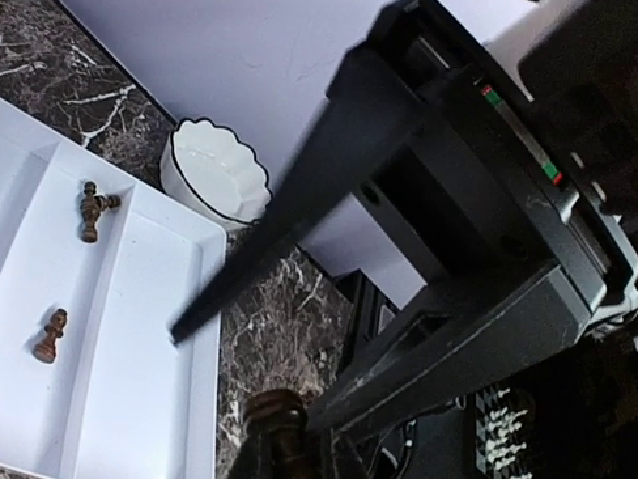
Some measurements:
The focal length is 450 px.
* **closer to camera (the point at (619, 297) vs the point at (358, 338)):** The point at (619, 297).
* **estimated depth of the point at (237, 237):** 50 cm.
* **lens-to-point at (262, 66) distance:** 54 cm.
